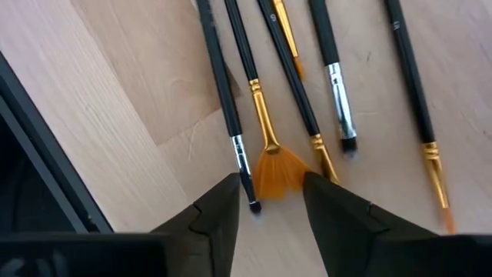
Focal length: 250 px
The paintbrushes at (295, 85), left or right of the fingertips, and how much? Reply in plain English.
=> My estimate is 0.8 cm right.
Please report the distance between the fingertips and the orange fan-shaped brush at (274, 166). Reply in plain English.
=> I'd put it at 0.9 cm.
Up or down in the image to point at the paintbrushes at (295, 85)? Reply in plain English.
=> Move the hand up.
